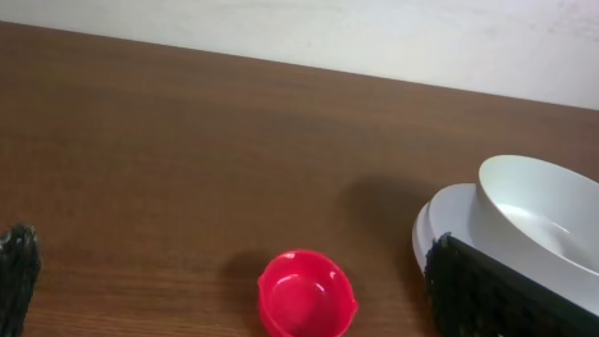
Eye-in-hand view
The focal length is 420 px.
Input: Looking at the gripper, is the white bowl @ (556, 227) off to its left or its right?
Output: right
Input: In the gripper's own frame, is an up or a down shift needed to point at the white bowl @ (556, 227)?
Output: down
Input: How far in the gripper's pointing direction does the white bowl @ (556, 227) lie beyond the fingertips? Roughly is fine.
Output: 18 centimetres
